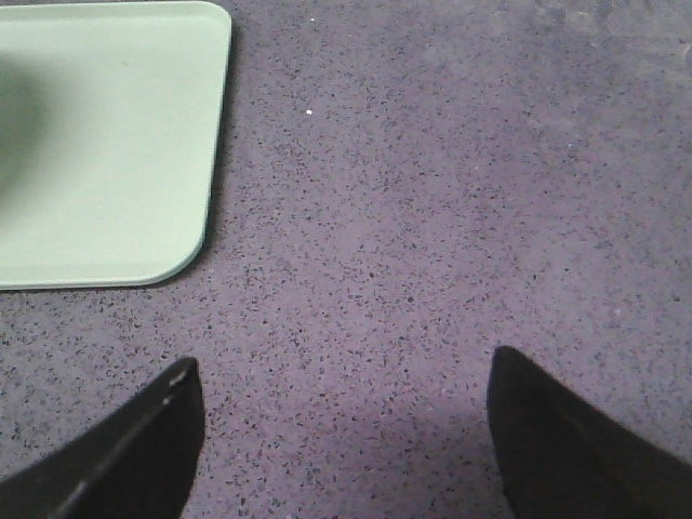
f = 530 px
### How should I move — left/right, up/down — so the gripper aims at the pale green tray located at (111, 87)?
17.8 cm to the left and 4.2 cm up in the gripper frame.

### How much farther forward along the tool axis is the pale green tray located at (111, 87) than the fingertips?
Around 31.9 cm to go.

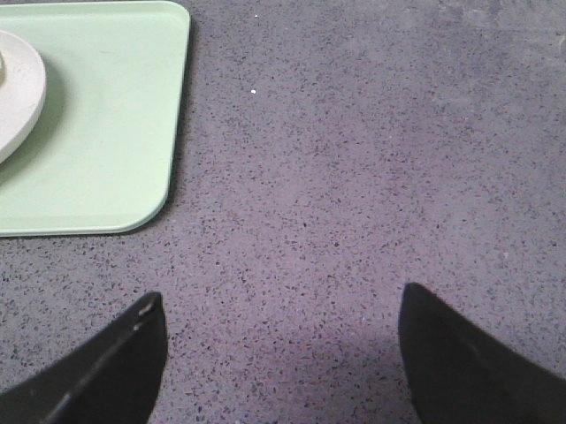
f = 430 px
### How should I move — left/right, up/down — so the gripper aims at the speckled off-white plate located at (22, 70)?
23.4 cm to the left and 4.4 cm up in the gripper frame.

### How much farther forward along the tool axis is the speckled off-white plate located at (22, 70) than the fingertips?
Around 30.6 cm to go.

